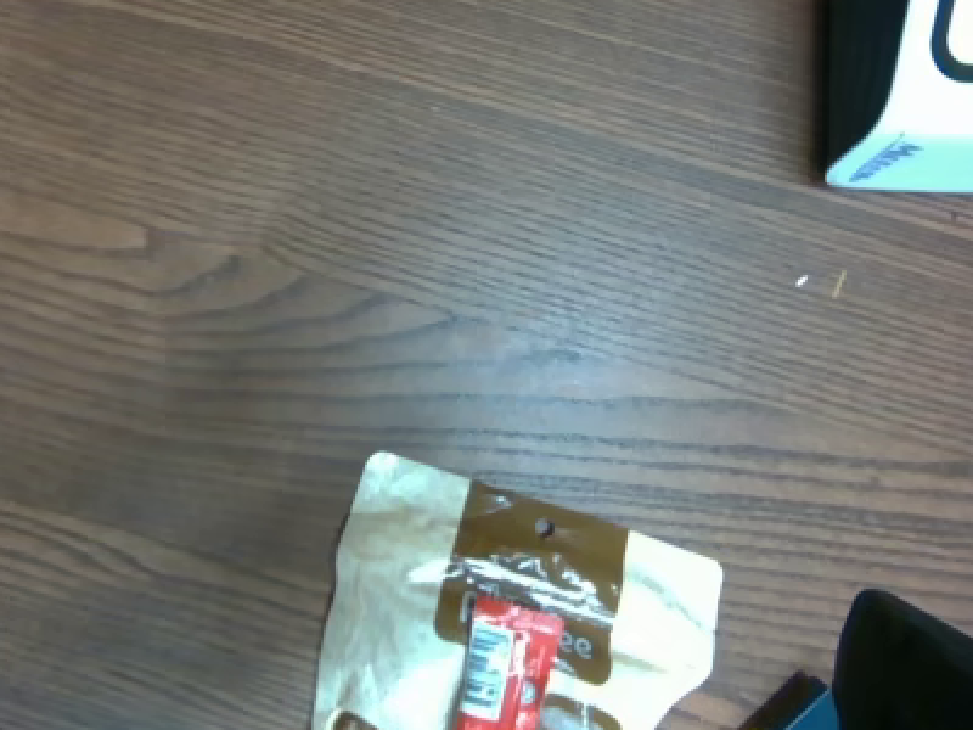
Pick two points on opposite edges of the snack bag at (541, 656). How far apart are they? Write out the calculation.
Physical size ≈ 15.1 cm
Endpoints: (328, 621), (700, 683)
Apparent size = √((700 − 328)² + (683 − 621)²) = 377 px
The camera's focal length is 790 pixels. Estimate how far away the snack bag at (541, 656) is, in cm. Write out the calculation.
Distance = focal length × physical size / apparent size = 790 × 15.1 / 377 = 31.6 cm
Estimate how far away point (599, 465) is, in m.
0.330
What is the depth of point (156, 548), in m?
0.323
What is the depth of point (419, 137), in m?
0.334
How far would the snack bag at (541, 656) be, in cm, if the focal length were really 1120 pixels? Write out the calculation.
Distance = focal length × physical size / apparent size = 1120 × 15.1 / 377 = 44.9 cm
